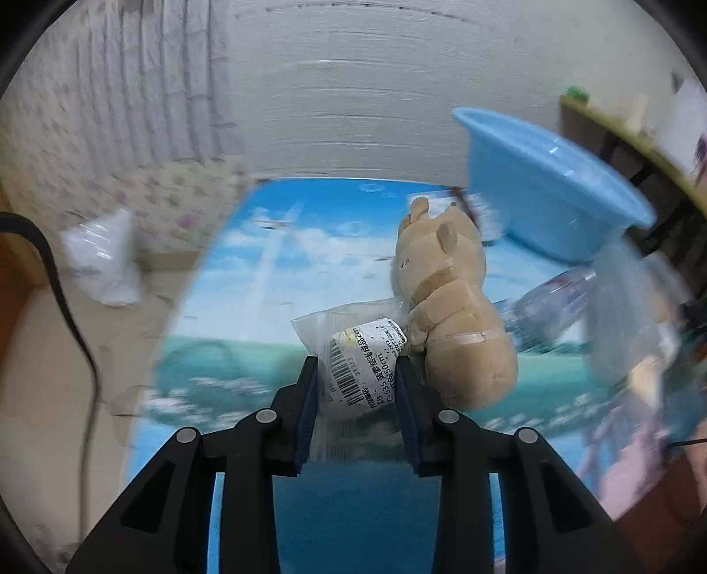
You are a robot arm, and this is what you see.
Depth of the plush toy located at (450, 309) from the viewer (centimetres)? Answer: 10.9cm
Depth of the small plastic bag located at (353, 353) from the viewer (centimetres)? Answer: 11.4cm
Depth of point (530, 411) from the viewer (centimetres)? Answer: 12.2cm
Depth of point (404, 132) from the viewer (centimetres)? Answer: 60.5cm
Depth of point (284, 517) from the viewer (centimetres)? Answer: 8.8cm
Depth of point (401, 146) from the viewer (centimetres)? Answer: 63.8cm
